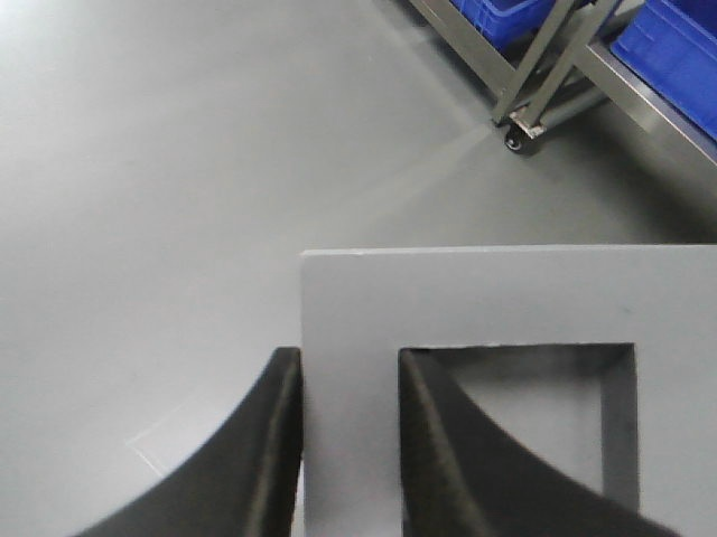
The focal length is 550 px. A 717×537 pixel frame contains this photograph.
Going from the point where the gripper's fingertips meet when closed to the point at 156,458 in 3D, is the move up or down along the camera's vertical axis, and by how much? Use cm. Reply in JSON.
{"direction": "down", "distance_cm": 36.9}

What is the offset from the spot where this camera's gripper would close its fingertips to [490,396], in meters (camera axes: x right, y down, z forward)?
(0.033, 0.005, 0.007)

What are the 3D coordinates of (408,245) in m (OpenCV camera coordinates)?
(0.152, 0.007, 1.327)

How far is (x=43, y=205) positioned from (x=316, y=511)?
1303mm

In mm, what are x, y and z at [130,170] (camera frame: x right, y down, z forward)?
(-503, -170, 1303)

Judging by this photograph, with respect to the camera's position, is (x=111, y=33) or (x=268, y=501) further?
(x=111, y=33)

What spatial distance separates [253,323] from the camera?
3.872 feet

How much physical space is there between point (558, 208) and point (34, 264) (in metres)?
1.264

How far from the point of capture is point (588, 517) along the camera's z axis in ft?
0.203

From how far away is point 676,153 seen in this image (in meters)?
1.123

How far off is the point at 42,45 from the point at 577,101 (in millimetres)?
1485

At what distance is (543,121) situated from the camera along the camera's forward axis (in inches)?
61.50

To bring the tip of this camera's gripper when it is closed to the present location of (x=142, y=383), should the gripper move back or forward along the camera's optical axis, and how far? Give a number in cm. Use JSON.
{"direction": "forward", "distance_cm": 96.3}

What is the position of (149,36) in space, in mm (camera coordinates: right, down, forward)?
(-531, -562, 1513)

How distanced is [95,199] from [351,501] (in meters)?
1.280

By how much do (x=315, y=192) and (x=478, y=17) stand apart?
64.3cm

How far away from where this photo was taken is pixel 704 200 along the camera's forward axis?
155.8 centimetres

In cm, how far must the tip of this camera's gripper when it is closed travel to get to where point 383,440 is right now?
1.5

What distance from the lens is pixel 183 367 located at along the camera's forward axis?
1111 millimetres

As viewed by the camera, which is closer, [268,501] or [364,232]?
[268,501]

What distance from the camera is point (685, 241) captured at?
1.464 meters

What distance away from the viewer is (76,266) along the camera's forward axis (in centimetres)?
117.2

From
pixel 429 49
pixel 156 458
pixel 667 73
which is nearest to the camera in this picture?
pixel 156 458

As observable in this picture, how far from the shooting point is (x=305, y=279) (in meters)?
0.116

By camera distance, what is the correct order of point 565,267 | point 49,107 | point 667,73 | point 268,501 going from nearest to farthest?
point 268,501
point 565,267
point 667,73
point 49,107

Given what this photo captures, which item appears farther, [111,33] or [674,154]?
[111,33]
